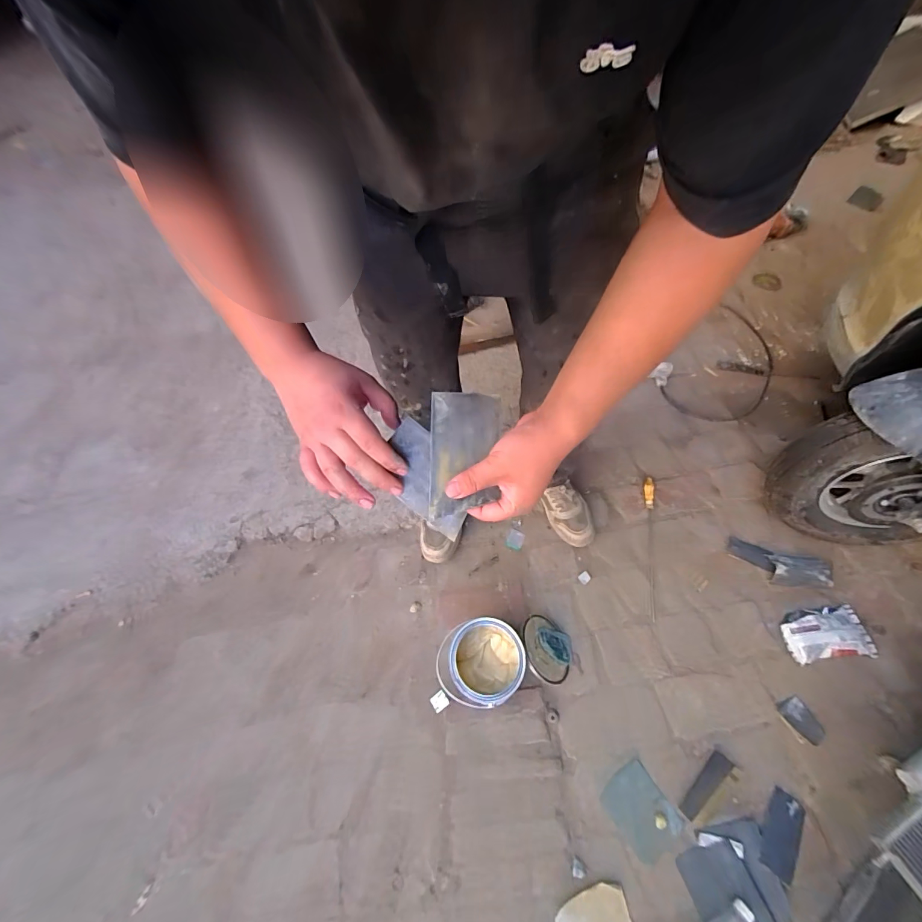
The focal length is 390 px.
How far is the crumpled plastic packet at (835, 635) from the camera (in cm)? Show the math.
Edge pixels: (782, 639), (867, 630)
True size across the line of sight ≈ 19.3 cm
Size in the image = √((867 - 782)² + (639 - 630)²) = 85 px
Distance from the camera = focal length · true size / size in the image = 390 · 19.3 / 85 = 88.6 cm
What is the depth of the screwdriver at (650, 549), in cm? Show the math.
Edge pixels: (649, 476), (650, 618)
True size across the line of sight ≈ 37.8 cm
Size in the image = √((650 - 649)² + (618 - 476)²) = 142 px
Distance from the camera = focal length · true size / size in the image = 390 · 37.8 / 142 = 103.8 cm
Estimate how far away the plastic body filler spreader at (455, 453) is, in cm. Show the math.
Edge pixels: (465, 393), (464, 512)
True size across the line of sight ≈ 12.5 cm
Size in the image = √((465 - 464)² + (512 - 393)²) = 119 px
Distance from the camera = focal length · true size / size in the image = 390 · 12.5 / 119 = 41.0 cm
